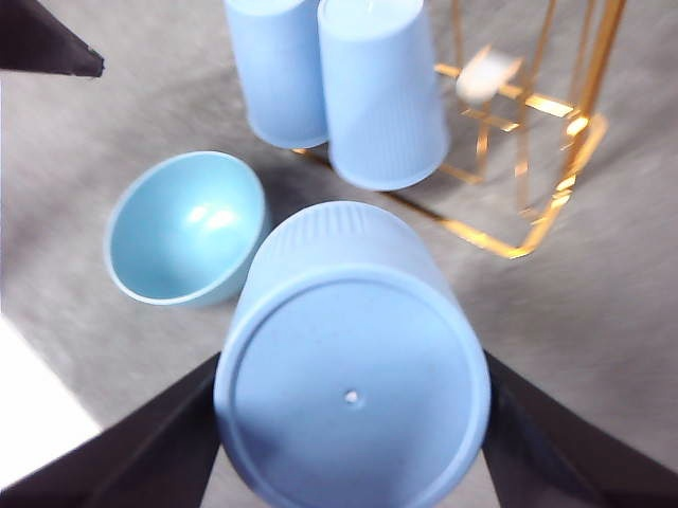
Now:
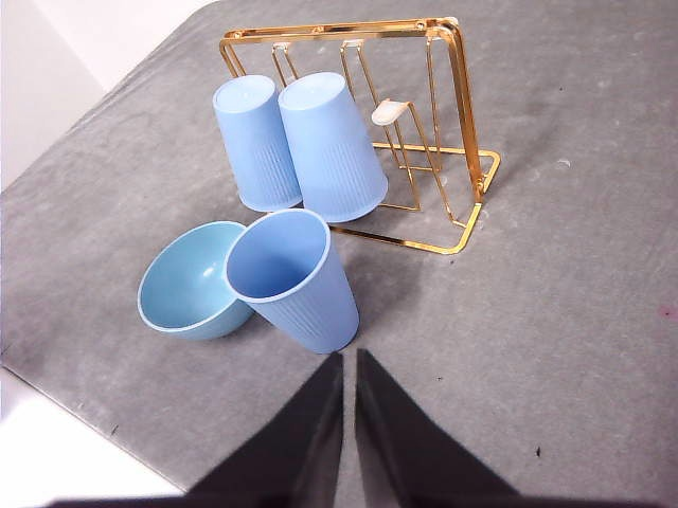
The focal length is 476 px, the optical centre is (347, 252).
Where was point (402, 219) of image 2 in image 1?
[454, 189]
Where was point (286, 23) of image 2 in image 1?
out of view
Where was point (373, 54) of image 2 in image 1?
out of view
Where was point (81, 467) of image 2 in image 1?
[37, 421]
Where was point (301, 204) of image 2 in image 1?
[327, 148]
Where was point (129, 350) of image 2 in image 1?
[100, 287]
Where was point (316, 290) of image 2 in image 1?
hidden
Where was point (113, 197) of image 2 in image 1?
hidden
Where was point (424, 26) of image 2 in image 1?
out of view
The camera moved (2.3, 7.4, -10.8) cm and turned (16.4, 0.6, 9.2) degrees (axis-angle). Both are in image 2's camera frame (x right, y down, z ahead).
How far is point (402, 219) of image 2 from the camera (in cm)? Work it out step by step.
Match in image 1: (454, 189)
Lens distortion: small
Corrected for the turn = (454, 189) rotated by (-16.4, -0.6, -9.2) degrees = (448, 310)
Disparity in y = 310 - 219 = 91 px
Pixels from centre = 310 - 252 = 58 px
Depth = (focal length * move down - pixels from centre * move ahead) / disparity = (476 * 7.4 - 58 * (-10.8)) / 91 = (3522.4 - (-626.4)) / 91 = 4148.8 / 91 = 45.6 cm
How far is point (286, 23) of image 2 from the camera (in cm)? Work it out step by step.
Match in image 1: out of view, so can't triangulate
Depth ≈ 82.5 cm
